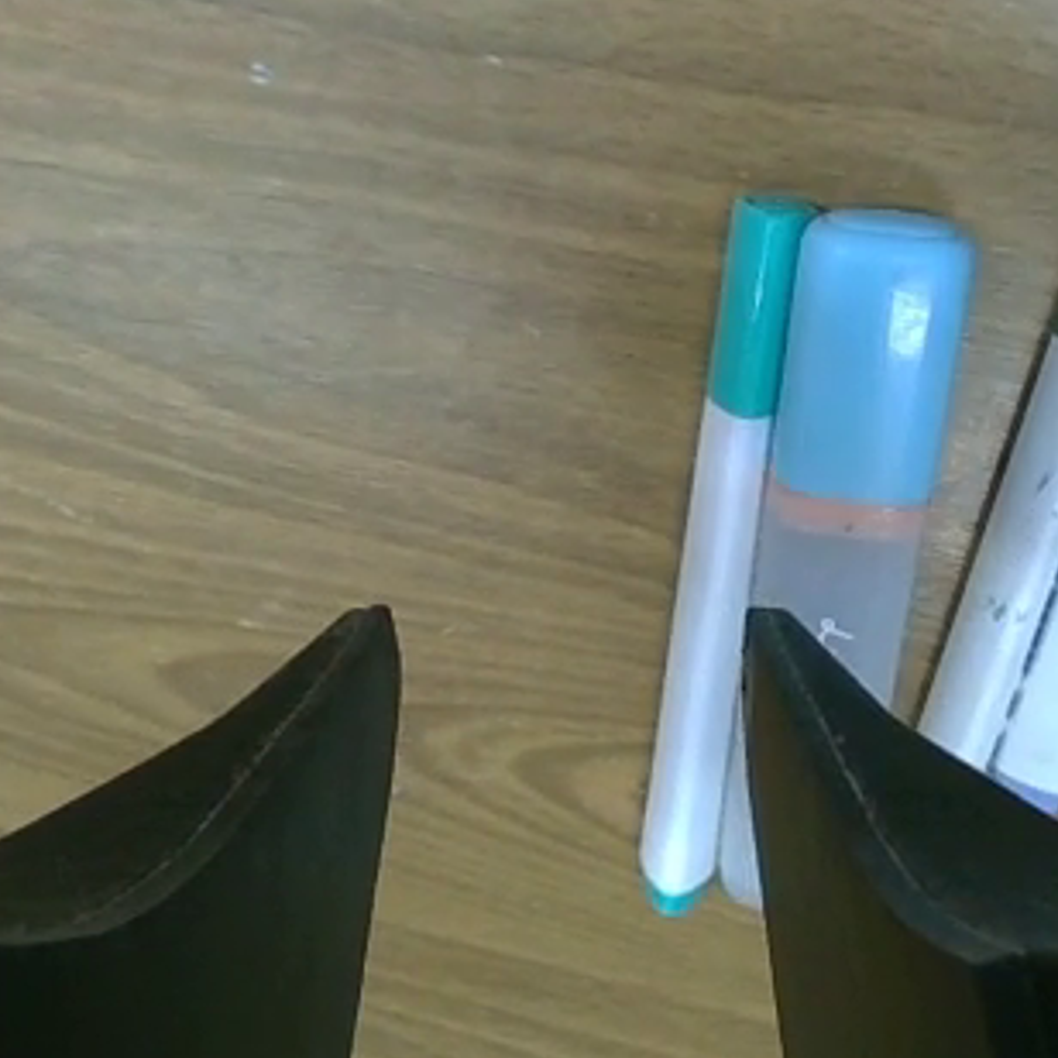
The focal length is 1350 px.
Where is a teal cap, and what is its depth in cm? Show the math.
Pixel: (767, 224)
Edges: (733, 415), (776, 199)
Size in the image = sqrt((776 - 733)^2 + (415 - 199)^2) = 220 px
Actual size ≈ 3.2 cm
Distance = focal length * actual size / size in the image = 1350 * 3.2 / 220 = 19.6 cm
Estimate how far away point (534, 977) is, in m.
0.254
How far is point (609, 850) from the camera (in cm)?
24.1
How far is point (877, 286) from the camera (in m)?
0.181
